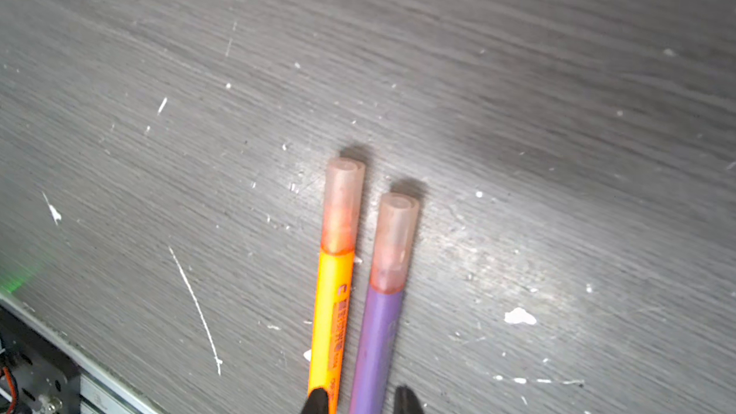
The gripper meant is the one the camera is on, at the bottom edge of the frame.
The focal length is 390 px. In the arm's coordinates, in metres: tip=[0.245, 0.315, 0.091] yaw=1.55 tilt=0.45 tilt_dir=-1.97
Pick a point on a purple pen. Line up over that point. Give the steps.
Purple pen: at (398, 211)
Where the gripper would land: (438, 258)
Offset right in the image ≈ -0.012 m
Offset up in the image ≈ 0.022 m
Image right, in the arm's axes = (cos(yaw), sin(yaw)) = (cos(1.55), sin(1.55)) = (0.021, 1.000)
Image up, in the arm's axes = (-sin(yaw), cos(yaw)) = (-1.000, 0.021)
Move = offset right × image right + offset up × image up = -0.012 × (0.021, 1.000) + 0.022 × (-1.000, 0.021) = (-0.022, -0.012) m
Goal = tip + move = (0.245, 0.315) + (-0.022, -0.012) = (0.223, 0.303) m
Length of the move = √((-0.022)² + (-0.012)²) = 0.025 m
Already lined up (within 0.02 m)? 0.025 ≥ 0.02, so no
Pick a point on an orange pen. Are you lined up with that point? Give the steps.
Orange pen: at (344, 169)
Where the gripper would land: (438, 258)
Offset right in the image ≈ -0.036 m
Offset up in the image ≈ 0.034 m
Image right, in the arm's axes = (cos(yaw), sin(yaw)) = (cos(1.55), sin(1.55)) = (0.021, 1.000)
Image up, in the arm's axes = (-sin(yaw), cos(yaw)) = (-1.000, 0.021)
Move = offset right × image right + offset up × image up = -0.036 × (0.021, 1.000) + 0.034 × (-1.000, 0.021) = (-0.035, -0.035) m
Goal = tip + move = (0.245, 0.315) + (-0.035, -0.035) = (0.210, 0.280) m
Length of the move = √((-0.035)² + (-0.035)²) = 0.049 m
Lined up (within 0.02 m)? 0.049 ≥ 0.02, so no
